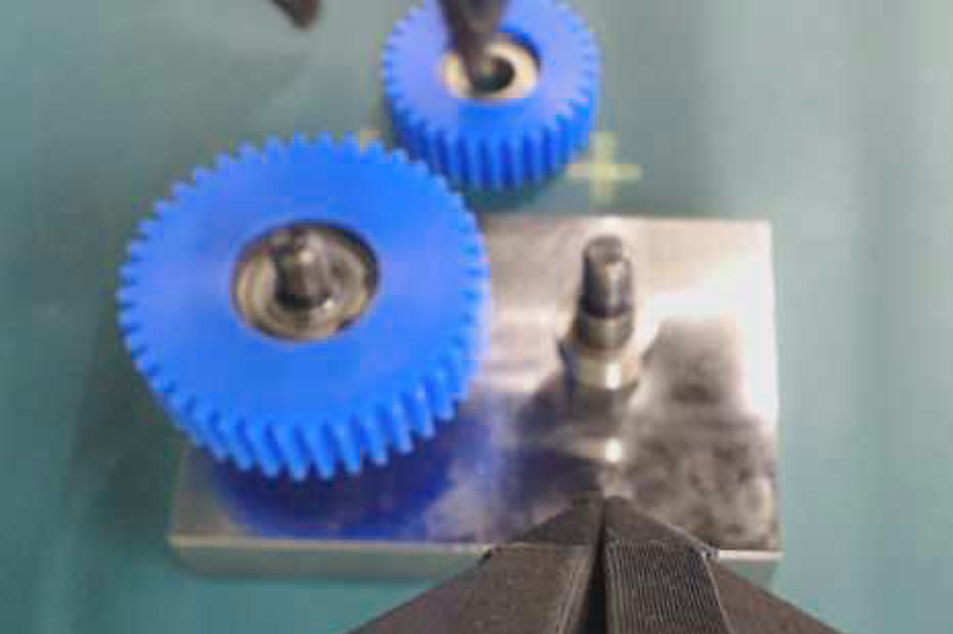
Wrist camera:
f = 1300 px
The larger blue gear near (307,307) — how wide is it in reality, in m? 0.079 m
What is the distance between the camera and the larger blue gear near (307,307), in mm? 280 mm
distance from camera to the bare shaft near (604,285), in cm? 26.9 cm
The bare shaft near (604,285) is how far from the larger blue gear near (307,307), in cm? 6.5 cm
